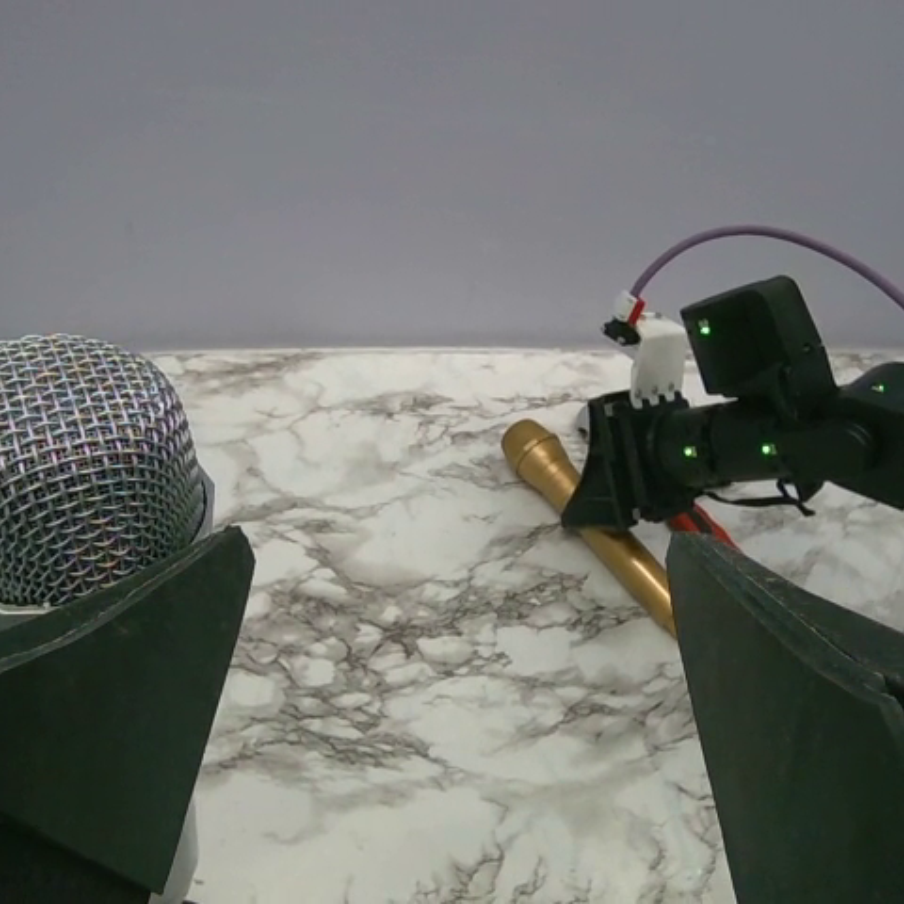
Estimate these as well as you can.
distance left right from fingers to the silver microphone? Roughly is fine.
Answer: left 6 cm
